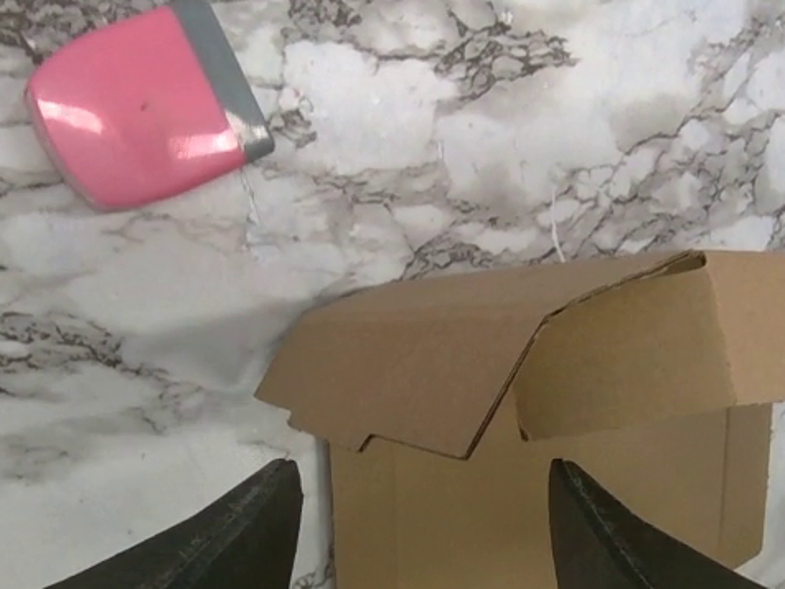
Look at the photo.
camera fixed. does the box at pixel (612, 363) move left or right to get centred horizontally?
Left.
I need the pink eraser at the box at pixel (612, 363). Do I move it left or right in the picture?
Right.
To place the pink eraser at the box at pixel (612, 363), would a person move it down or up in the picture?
Down.
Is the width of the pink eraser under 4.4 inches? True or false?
True.
